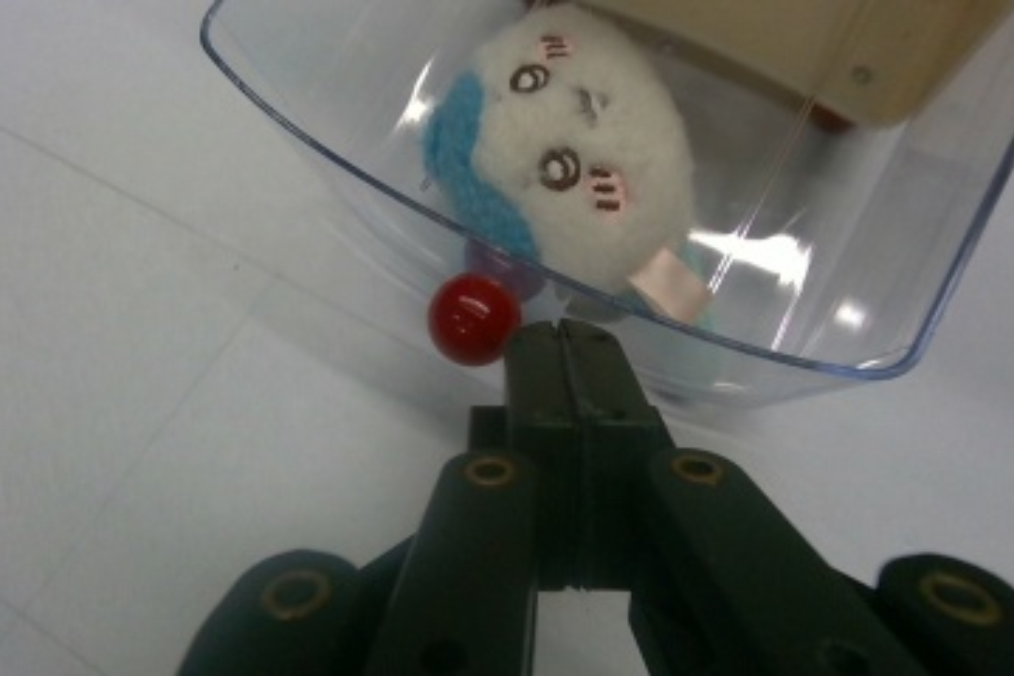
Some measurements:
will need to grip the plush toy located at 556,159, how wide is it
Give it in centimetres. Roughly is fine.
6 centimetres.
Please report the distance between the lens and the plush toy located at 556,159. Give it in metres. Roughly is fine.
0.12 metres.
